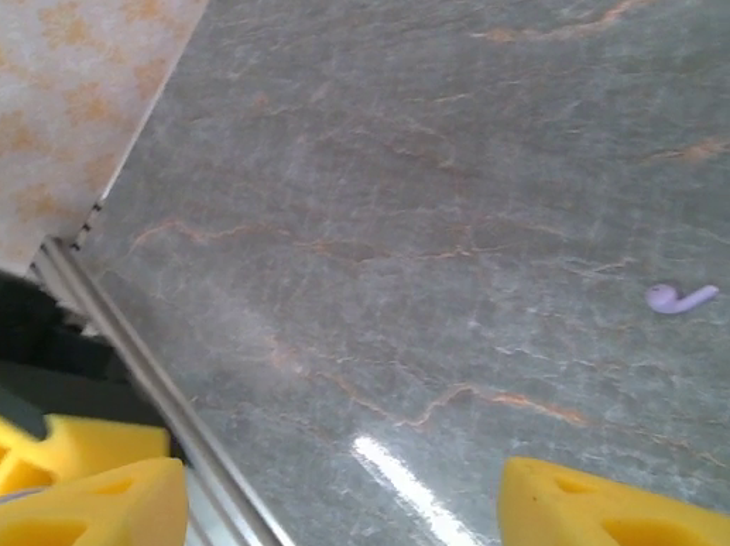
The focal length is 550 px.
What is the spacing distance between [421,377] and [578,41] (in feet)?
0.817

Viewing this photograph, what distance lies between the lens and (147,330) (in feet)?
1.825

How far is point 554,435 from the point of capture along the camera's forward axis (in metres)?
0.326

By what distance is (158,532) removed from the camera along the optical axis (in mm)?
79

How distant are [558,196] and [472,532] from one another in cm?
21.6

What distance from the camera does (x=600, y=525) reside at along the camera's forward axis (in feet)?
0.225

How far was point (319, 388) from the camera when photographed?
1.390 feet

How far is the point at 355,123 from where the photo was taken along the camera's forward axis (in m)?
0.465

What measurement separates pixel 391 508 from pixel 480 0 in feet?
1.236

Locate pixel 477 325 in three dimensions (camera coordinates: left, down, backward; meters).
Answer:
(-0.074, 0.034, -0.367)

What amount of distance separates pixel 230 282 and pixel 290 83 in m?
0.196

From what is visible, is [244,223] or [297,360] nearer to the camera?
[297,360]

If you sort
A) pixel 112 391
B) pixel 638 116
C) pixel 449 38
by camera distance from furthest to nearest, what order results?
1. pixel 449 38
2. pixel 638 116
3. pixel 112 391

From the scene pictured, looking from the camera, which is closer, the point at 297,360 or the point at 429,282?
the point at 429,282

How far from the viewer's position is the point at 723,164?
0.311 metres

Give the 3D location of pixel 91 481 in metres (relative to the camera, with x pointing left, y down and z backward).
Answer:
(0.040, 0.030, -0.078)

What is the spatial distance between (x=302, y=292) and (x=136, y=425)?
32.2 centimetres

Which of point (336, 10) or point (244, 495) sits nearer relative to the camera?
point (244, 495)

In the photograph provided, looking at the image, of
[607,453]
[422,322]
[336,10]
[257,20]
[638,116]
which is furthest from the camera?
[257,20]

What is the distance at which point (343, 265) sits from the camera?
0.437m

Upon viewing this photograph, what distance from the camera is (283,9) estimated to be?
1.806ft

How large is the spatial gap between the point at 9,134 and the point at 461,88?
0.537 metres

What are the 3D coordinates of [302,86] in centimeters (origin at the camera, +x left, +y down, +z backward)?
(5.8, -17.3, -50.9)
